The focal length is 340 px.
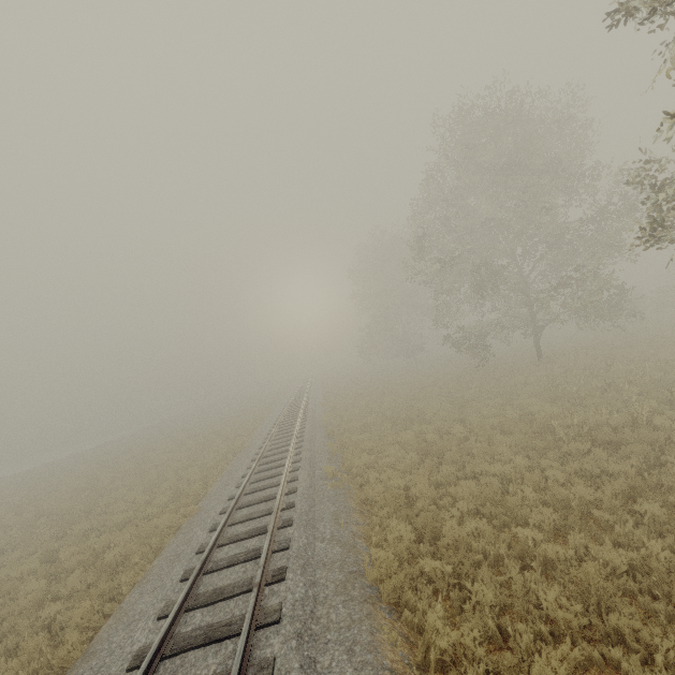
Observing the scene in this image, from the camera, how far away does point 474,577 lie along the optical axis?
6.47 meters

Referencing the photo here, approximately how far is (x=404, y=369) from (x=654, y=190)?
108ft

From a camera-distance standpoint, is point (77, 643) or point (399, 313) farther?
point (399, 313)

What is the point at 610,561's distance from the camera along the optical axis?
18.4ft

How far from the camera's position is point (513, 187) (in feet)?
65.4

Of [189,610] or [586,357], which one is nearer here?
[189,610]

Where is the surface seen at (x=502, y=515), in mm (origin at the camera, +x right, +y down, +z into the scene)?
(3697, 3986, 7660)

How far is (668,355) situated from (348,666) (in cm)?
2074

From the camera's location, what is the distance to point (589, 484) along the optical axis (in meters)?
7.77

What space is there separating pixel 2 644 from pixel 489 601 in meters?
10.8

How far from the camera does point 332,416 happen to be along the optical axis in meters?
24.0

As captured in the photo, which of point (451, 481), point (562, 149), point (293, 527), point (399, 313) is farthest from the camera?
point (399, 313)

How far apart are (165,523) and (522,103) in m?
26.2

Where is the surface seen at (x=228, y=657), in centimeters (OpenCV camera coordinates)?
(-167, 488, 523)

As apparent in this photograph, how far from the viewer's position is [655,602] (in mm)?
4916

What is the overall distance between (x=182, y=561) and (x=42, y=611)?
4034mm

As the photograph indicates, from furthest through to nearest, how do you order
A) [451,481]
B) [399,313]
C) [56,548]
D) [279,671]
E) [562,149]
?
[399,313]
[562,149]
[56,548]
[451,481]
[279,671]

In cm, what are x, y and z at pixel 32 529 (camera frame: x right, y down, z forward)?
(-1376, 869, 1552)

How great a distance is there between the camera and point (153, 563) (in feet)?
30.3

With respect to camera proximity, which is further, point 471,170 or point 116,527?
point 471,170

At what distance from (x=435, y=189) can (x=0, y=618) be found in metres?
28.6
